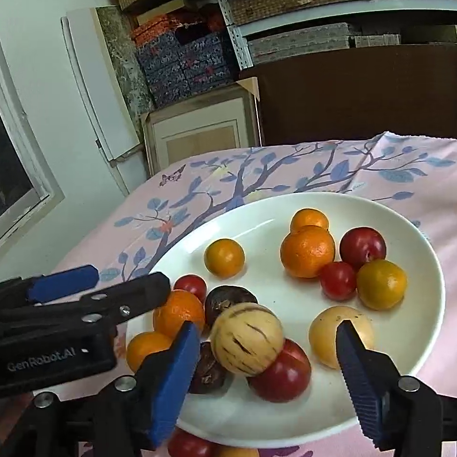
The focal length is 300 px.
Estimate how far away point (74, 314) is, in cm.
9.3
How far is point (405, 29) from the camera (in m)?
0.76
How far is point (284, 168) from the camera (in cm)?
44.6
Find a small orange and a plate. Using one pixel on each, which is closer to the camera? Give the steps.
Small orange: pixel (310, 248), depth ≈ 23.3 cm
Plate: pixel (233, 417), depth ≈ 16.8 cm
Comparison: 16.8 < 23.3
Answer: plate
